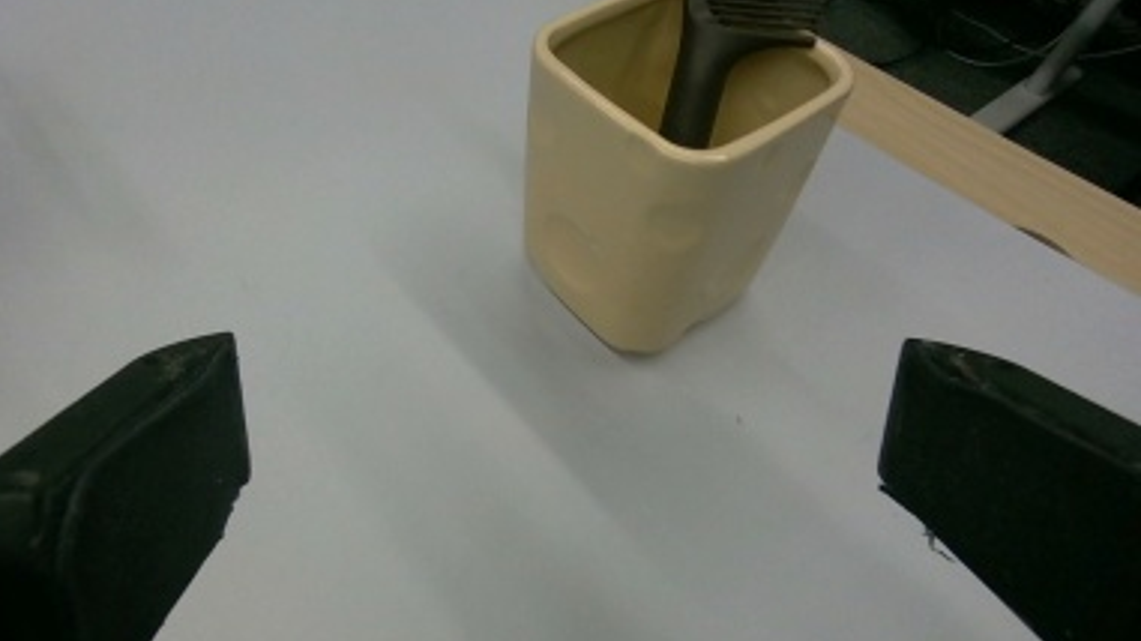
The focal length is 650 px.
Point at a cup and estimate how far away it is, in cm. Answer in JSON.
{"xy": [654, 214], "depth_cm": 19.6}
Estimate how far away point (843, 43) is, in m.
1.481
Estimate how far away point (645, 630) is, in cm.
21.0
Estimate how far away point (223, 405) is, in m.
0.078
